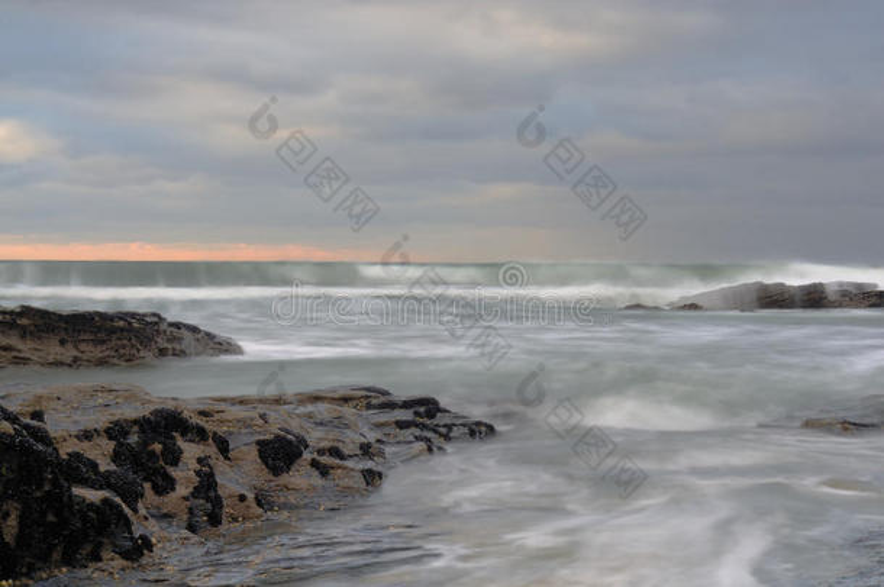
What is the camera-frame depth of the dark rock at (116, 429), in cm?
496.5
